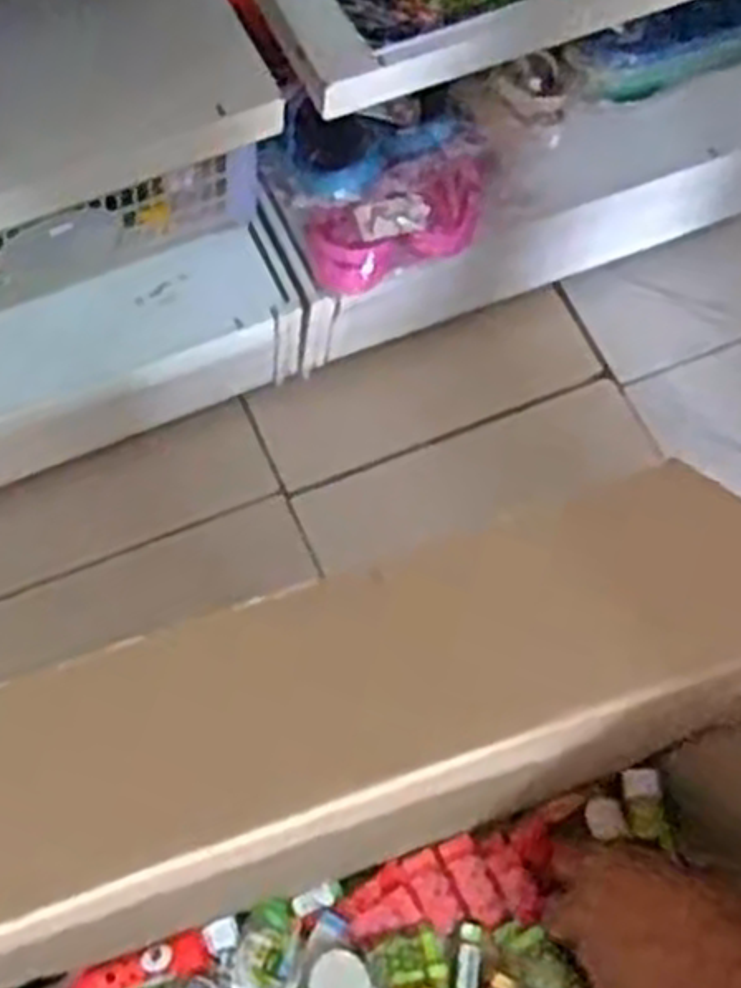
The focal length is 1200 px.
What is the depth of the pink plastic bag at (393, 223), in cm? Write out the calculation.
Edge pixels: (305, 260), (485, 183)
Real span ≈ 18.5 cm
Apparent span = √((485 - 305)² + (260 - 183)²) = 196 px
Distance from the camera = focal length · real span / apparent span = 1200 · 18.5 / 196 = 113.3 cm
